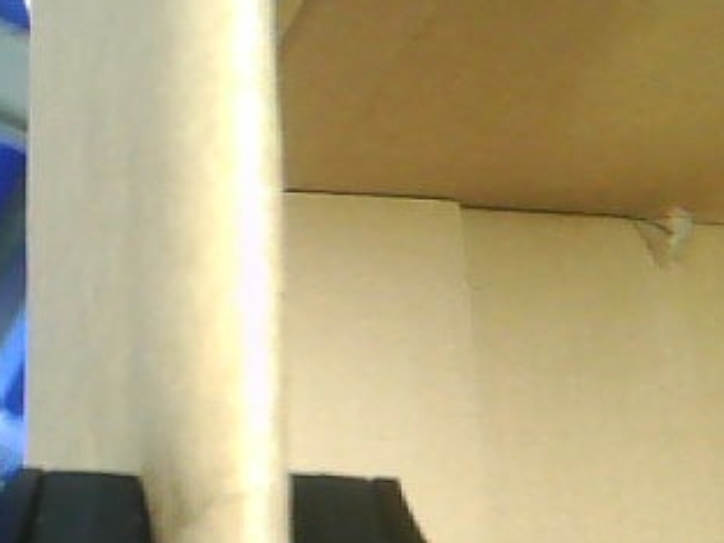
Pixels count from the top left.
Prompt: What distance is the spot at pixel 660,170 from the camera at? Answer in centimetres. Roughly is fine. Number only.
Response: 35

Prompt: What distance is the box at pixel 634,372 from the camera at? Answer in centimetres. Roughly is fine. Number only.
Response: 37

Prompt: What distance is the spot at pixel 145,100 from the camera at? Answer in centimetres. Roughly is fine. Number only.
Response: 11

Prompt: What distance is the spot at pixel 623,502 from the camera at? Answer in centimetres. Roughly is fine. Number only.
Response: 36

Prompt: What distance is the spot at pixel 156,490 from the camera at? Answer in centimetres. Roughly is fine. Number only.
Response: 10

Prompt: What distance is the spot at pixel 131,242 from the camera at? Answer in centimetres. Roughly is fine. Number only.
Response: 11

